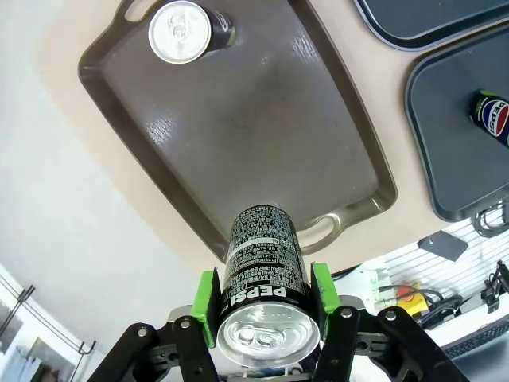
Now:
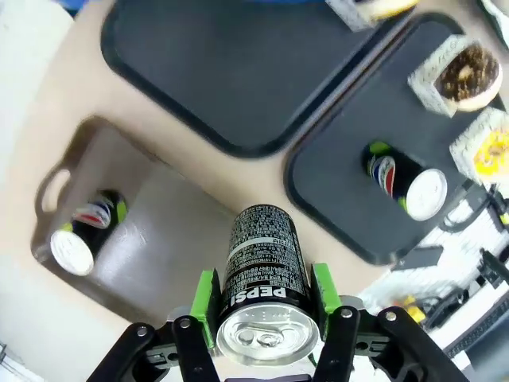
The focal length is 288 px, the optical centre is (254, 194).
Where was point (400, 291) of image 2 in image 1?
[411, 275]
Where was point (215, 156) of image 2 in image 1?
[352, 27]
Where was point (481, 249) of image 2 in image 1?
[499, 261]
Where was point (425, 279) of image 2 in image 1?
[437, 273]
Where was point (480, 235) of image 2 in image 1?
[497, 253]
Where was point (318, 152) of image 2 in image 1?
[440, 72]
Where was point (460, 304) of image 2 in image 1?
[453, 315]
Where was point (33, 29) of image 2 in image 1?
out of view
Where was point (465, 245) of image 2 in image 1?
[483, 255]
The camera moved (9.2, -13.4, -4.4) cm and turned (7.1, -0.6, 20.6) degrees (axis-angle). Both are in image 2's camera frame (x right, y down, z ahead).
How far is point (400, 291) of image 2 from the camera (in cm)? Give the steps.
Same point in image 1: (411, 275)
Lens distortion: too large to triangulate
Depth by eye ~ 67.5 cm
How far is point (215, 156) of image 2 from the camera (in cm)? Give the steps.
Same point in image 1: (352, 27)
Lens distortion: too large to triangulate
Depth by eye ~ 33.7 cm
